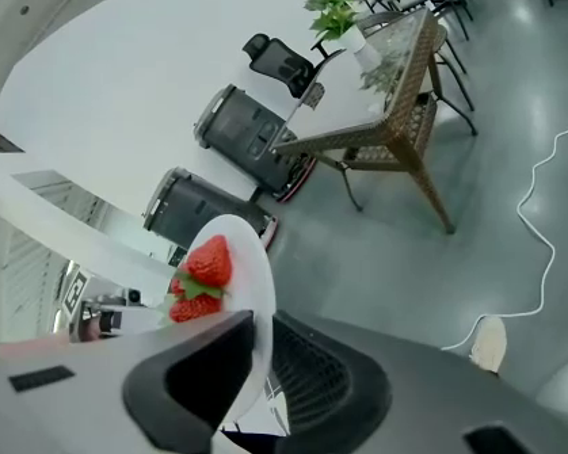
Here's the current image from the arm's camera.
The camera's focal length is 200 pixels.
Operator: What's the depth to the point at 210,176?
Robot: 83.2 in
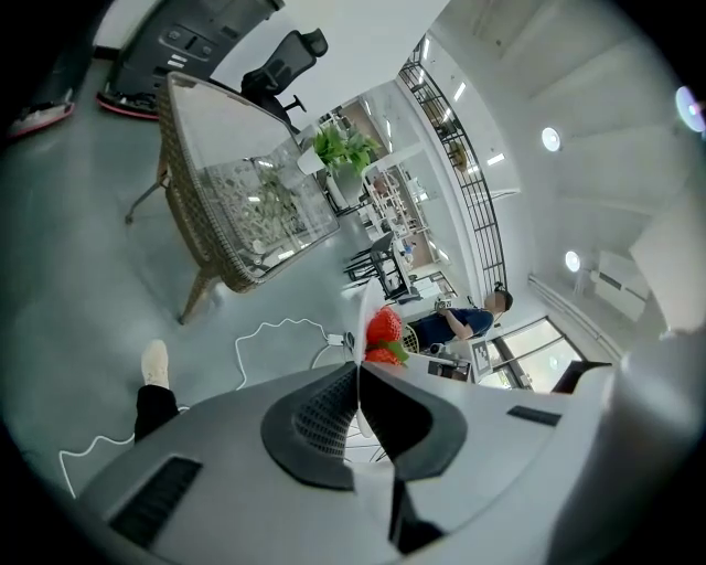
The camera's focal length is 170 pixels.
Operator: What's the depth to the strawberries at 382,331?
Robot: 5.4 in
